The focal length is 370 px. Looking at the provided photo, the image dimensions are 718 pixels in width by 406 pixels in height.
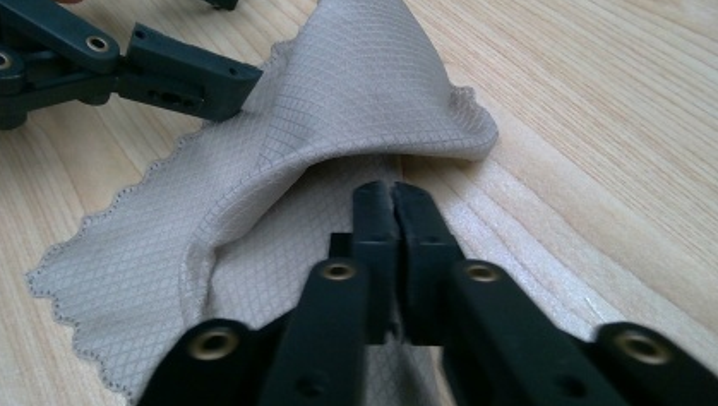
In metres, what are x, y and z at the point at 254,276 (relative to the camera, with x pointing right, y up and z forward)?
(-0.028, -0.020, 0.099)

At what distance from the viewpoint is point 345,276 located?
68mm

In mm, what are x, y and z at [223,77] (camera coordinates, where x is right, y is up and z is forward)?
(-43, 40, 117)

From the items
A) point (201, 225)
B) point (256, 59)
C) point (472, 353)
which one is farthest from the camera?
point (256, 59)

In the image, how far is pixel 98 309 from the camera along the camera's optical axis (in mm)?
113

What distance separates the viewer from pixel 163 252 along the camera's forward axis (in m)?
0.11

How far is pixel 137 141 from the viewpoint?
0.14 m

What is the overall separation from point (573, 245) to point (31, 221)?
0.590 feet

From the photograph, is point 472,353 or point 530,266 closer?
point 472,353

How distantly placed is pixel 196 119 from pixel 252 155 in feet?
0.13

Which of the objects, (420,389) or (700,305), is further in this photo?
(700,305)

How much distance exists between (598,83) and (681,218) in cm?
5.7

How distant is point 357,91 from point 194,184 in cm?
6.9

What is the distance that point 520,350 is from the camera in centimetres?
5.1

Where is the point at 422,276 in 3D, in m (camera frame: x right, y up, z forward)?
(0.013, -0.015, 0.076)

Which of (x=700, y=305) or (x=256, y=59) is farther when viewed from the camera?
(x=256, y=59)

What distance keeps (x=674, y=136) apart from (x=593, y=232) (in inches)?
1.99

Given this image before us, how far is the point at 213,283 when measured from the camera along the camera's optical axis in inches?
3.92

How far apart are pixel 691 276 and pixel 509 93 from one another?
0.08 meters

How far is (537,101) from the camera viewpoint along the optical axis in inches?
5.46

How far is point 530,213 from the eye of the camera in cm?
12.1

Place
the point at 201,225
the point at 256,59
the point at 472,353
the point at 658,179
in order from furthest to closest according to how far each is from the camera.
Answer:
the point at 256,59
the point at 658,179
the point at 201,225
the point at 472,353

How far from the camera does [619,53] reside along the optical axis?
146mm
